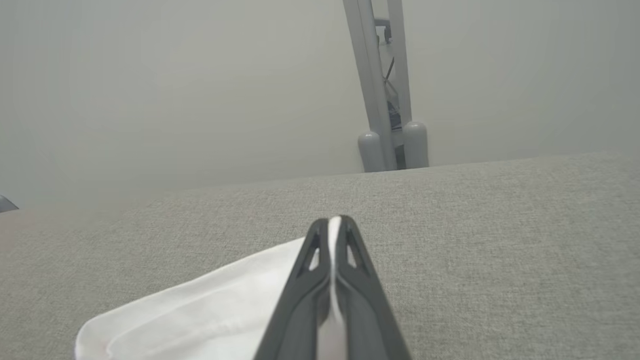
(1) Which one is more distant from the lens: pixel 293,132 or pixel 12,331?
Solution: pixel 293,132
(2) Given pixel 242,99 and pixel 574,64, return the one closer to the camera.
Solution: pixel 574,64
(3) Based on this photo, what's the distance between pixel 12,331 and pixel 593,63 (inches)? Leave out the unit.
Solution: 27.1
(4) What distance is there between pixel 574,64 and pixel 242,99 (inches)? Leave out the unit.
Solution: 18.7
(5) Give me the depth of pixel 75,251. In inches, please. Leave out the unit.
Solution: 12.6
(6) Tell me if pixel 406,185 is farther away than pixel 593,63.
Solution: No.
